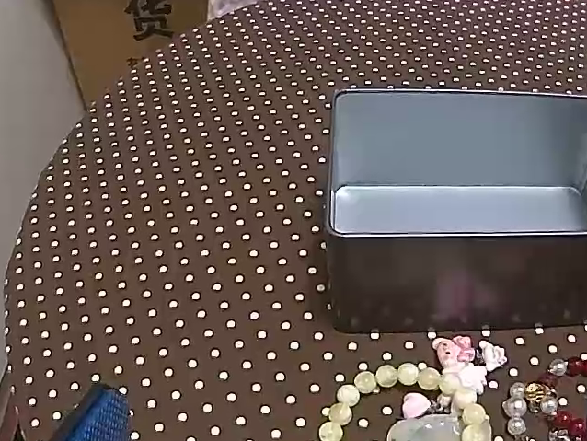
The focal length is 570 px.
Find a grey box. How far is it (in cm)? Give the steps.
Location: (473, 212)
Edge pixels: (496, 92), (496, 328)
Span in pixels = 328 − 92 = 236 px
Physical span ≈ 11.7 cm
Distance = focal length × physical span ÷ span in pixels = 570 × 11.7 ÷ 236 = 28.3 cm
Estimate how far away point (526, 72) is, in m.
0.412
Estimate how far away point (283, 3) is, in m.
0.485
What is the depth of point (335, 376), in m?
0.249
